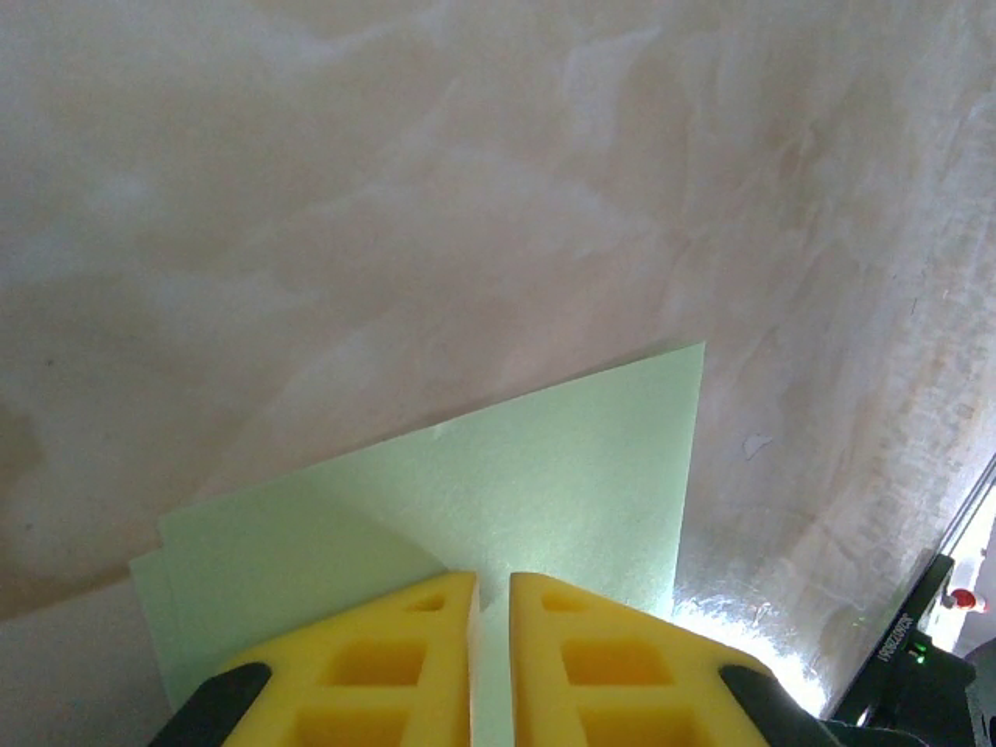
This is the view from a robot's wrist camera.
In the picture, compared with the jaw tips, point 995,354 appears higher.
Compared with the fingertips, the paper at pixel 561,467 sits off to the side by 1.1 centimeters to the right.
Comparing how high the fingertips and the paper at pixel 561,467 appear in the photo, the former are lower.
